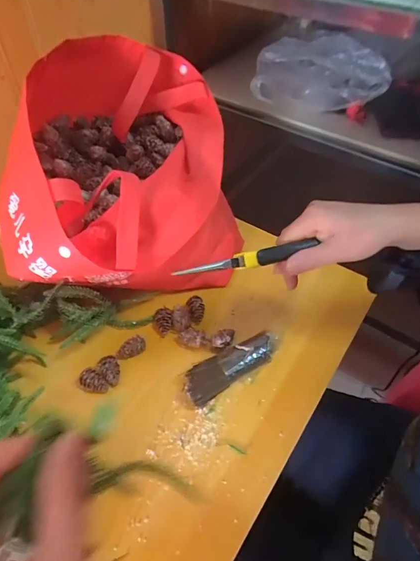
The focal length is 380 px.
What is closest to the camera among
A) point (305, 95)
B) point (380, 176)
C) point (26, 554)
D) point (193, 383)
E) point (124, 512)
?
point (26, 554)

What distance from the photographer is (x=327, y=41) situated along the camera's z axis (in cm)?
72.2

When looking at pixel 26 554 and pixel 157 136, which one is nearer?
pixel 26 554

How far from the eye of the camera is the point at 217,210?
51.4cm

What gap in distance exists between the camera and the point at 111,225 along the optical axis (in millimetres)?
398

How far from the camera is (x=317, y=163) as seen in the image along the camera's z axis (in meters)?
0.754

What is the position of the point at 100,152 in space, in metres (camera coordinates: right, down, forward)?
(-0.157, -0.183, 0.542)

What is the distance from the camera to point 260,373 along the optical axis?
0.455 meters

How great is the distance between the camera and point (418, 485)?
23.6 cm

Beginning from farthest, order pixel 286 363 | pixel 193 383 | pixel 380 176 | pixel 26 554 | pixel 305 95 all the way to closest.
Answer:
pixel 305 95
pixel 380 176
pixel 286 363
pixel 193 383
pixel 26 554

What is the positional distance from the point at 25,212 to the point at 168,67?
1.065 ft

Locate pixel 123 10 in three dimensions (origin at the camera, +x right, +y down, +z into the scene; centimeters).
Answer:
(-16.3, -50.5, 71.3)

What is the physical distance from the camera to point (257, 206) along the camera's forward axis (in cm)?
108.0

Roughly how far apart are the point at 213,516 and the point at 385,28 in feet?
2.468

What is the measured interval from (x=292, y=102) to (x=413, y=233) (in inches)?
19.20

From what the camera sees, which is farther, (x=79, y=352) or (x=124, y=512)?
(x=79, y=352)

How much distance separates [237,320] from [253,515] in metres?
0.227

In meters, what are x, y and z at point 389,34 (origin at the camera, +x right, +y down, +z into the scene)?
(0.305, -0.418, 0.655)

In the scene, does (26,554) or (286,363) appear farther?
(286,363)

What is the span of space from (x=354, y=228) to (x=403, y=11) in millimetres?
445

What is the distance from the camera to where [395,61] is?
74.8 cm

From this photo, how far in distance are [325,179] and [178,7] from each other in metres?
0.431

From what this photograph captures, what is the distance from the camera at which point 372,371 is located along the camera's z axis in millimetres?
1058
